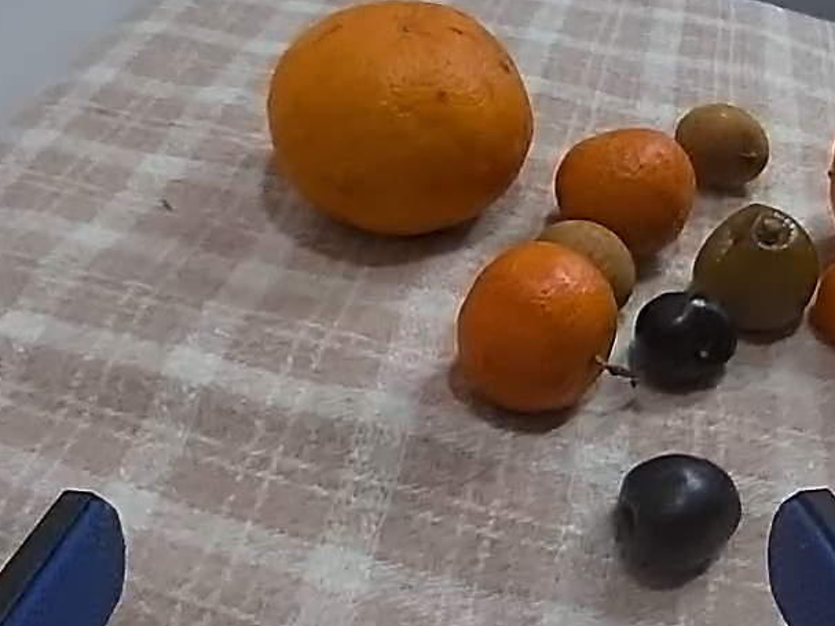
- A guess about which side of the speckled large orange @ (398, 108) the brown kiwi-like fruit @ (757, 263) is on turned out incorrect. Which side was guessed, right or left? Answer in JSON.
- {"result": "left"}
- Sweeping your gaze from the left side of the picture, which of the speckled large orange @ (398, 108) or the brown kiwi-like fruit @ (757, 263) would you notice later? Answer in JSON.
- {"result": "the brown kiwi-like fruit"}
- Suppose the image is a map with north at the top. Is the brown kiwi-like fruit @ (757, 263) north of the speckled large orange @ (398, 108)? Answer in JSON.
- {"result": "no"}
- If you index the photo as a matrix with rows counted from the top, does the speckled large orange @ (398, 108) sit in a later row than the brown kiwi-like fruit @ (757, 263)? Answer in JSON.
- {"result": "no"}
